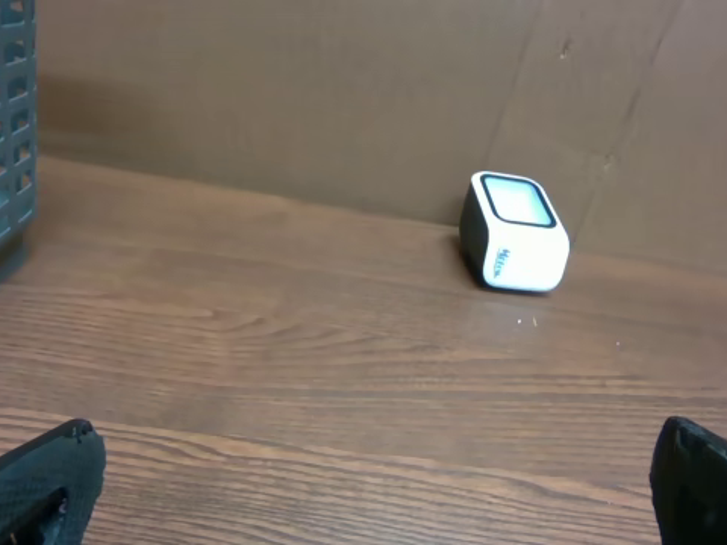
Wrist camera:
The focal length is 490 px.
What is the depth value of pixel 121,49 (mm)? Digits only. 551
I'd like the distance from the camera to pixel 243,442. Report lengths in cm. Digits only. 29.0
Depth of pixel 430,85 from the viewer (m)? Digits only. 0.557
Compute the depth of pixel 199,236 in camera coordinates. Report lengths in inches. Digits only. 19.3
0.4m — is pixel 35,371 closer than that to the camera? Yep.
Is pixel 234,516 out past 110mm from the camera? Yep.
